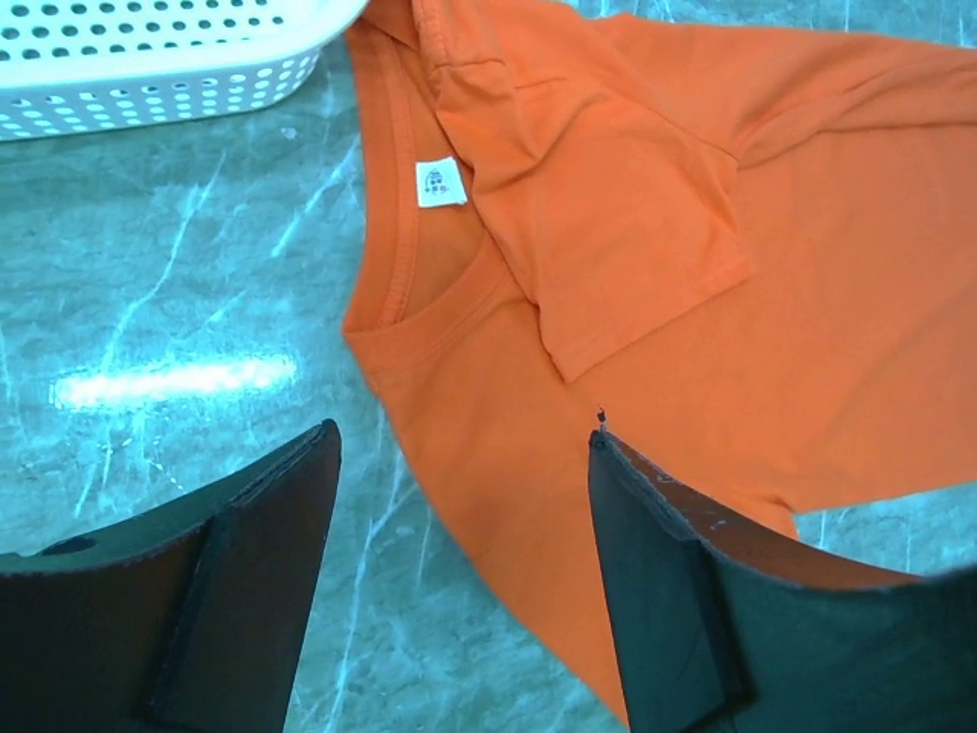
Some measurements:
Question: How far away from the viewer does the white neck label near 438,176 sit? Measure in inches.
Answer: Somewhere near 13 inches.

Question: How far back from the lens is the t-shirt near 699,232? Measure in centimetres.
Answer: The camera is 38 centimetres from the t-shirt near 699,232.

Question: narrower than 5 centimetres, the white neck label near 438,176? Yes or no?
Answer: Yes

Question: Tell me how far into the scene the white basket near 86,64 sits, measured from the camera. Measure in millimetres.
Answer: Its depth is about 208 millimetres.

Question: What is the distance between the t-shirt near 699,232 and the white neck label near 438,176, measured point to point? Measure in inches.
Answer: Looks like 7 inches.

